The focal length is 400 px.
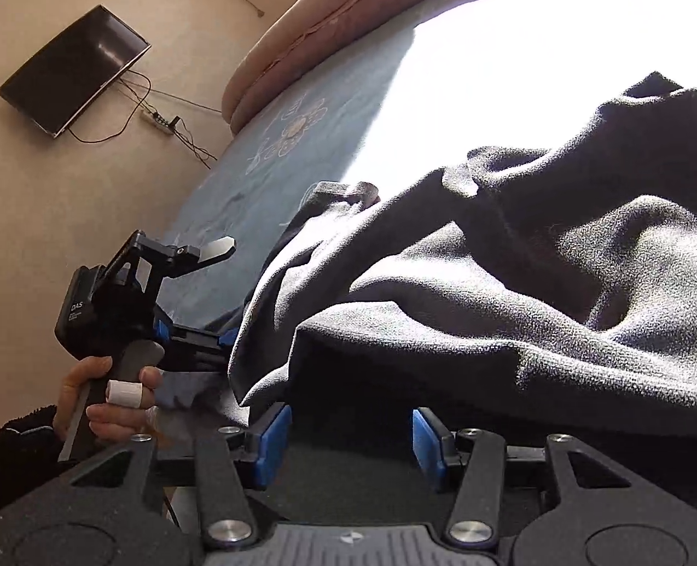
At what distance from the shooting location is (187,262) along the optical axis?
0.263 meters

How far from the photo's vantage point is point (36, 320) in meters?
1.203

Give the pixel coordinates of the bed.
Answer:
[311, 108]

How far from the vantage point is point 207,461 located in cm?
7.1

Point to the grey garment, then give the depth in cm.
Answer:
[557, 293], 15.4 cm

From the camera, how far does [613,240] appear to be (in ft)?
0.460

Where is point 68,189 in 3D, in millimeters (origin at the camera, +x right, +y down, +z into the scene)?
(-1119, -401, 1322)

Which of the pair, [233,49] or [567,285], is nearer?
[567,285]

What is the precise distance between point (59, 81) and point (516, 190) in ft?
6.048

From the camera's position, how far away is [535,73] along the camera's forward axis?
0.859 ft

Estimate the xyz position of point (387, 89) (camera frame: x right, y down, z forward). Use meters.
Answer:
(0.050, -0.252, 0.484)

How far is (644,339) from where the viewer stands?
11.3 centimetres

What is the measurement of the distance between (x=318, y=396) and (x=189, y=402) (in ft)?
0.671

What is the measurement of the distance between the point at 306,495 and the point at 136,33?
206.4cm

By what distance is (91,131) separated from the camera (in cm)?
138.9

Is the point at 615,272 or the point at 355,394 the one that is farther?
the point at 355,394

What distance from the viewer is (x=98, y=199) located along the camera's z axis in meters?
1.412

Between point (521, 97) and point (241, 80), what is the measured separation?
1.202 meters

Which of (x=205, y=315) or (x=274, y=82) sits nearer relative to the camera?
(x=205, y=315)
